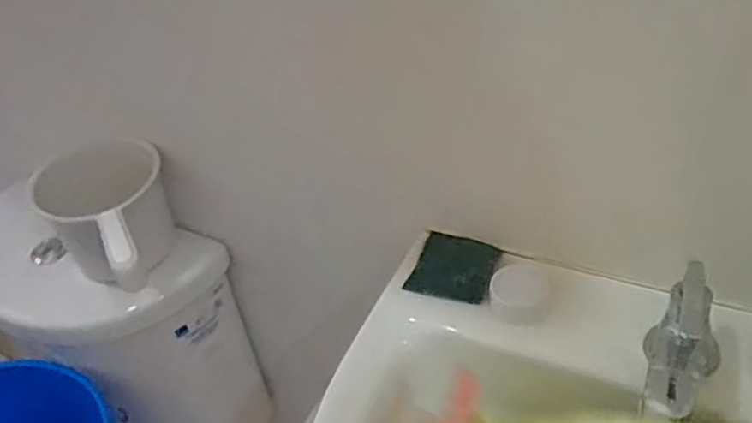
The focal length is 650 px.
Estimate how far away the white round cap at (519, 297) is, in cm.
54.2
